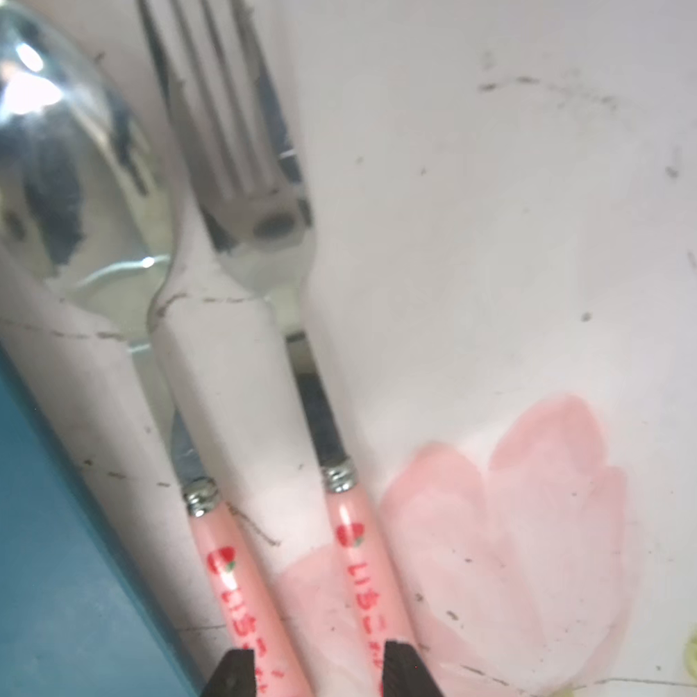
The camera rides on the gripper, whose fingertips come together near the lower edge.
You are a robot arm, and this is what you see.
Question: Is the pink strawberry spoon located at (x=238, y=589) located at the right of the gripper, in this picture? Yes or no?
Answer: No

